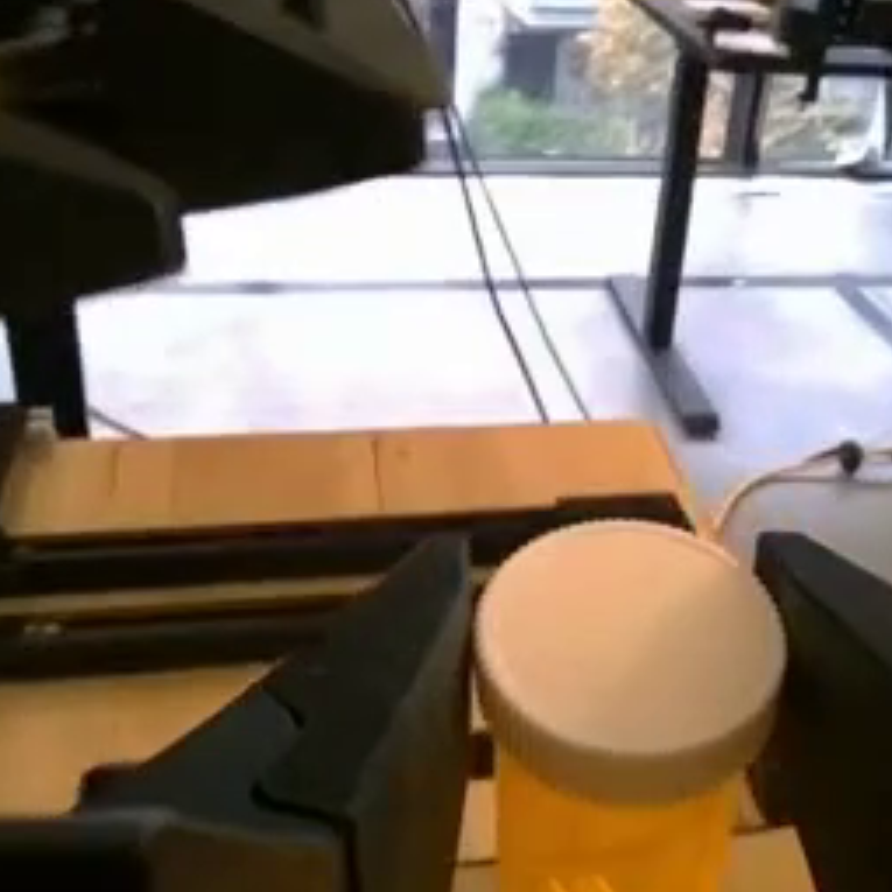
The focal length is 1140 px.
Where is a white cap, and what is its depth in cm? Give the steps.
Pixel: (627, 617)
Edge pixels: (629, 522), (629, 802)
Span in pixels = 802 − 522 = 280 px
Physical span ≈ 2.5 cm
Distance from the camera = focal length × physical span ÷ span in pixels = 1140 × 2.5 ÷ 280 = 10.2 cm
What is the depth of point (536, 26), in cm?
351.4
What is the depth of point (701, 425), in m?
2.348
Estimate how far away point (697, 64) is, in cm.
216.9
